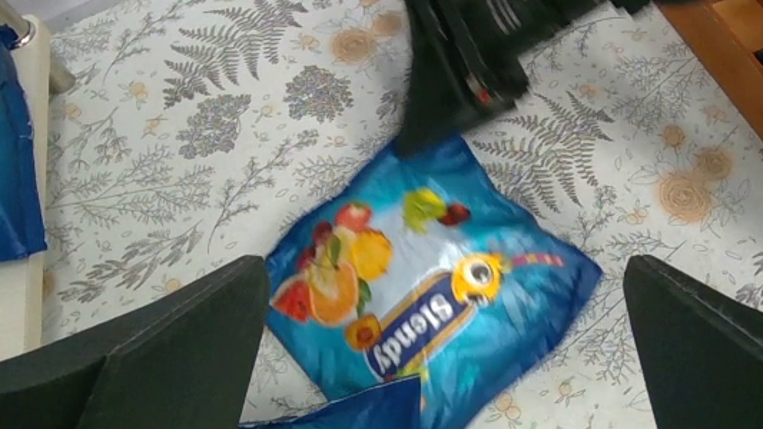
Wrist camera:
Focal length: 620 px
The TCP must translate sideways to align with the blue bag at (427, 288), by 2 centimetres left.
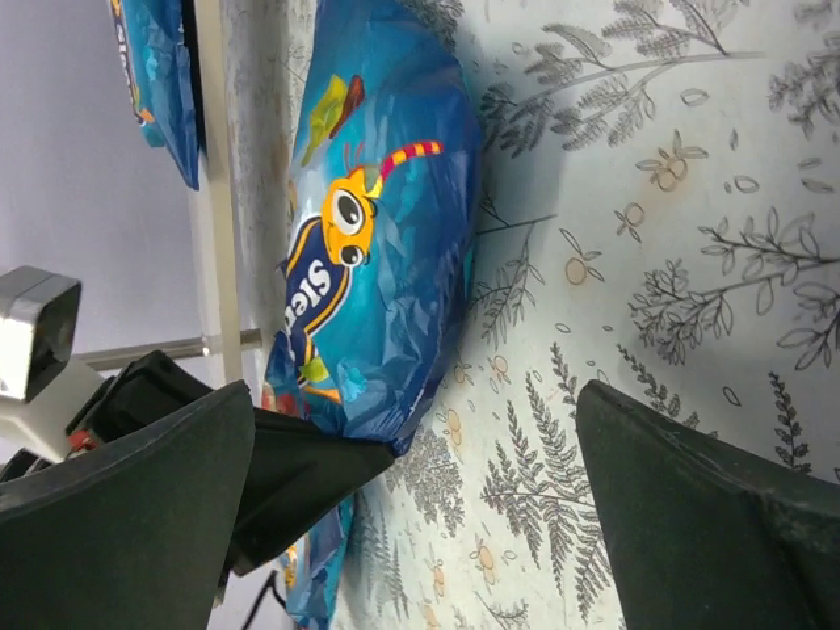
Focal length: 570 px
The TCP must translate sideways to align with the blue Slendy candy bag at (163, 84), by 17 centimetres left.
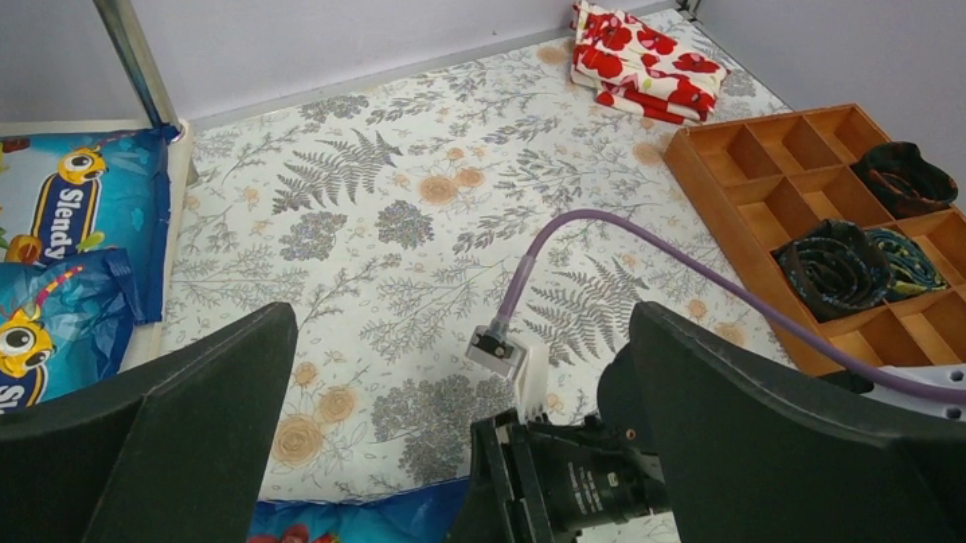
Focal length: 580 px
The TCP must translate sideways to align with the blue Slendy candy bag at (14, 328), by 29 centimetres left.
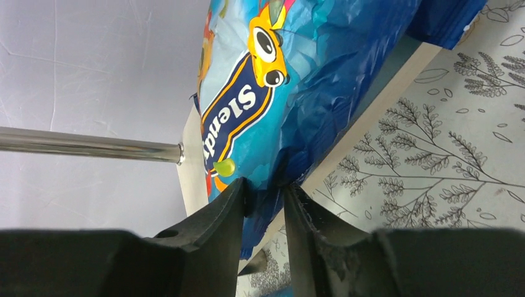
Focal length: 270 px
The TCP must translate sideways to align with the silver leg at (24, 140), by 24 centimetres left.
